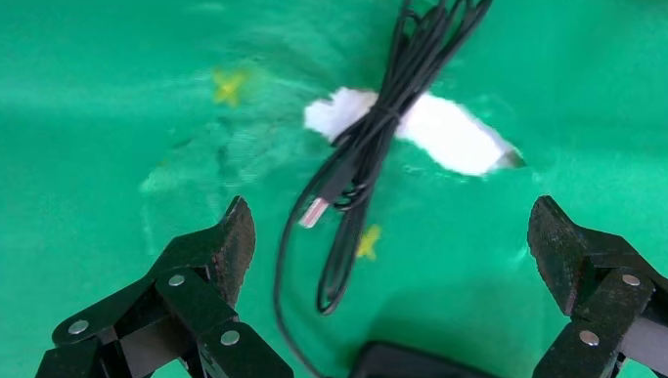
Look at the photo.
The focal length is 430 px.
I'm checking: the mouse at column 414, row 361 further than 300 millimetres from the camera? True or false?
false

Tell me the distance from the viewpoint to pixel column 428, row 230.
It's roughly 161 millimetres from the lens.

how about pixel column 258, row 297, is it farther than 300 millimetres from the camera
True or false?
false

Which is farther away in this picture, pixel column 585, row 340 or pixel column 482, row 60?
My answer is pixel column 482, row 60.

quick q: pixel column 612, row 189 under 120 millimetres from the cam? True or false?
false

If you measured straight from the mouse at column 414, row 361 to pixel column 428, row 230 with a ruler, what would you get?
It's about 49 millimetres.

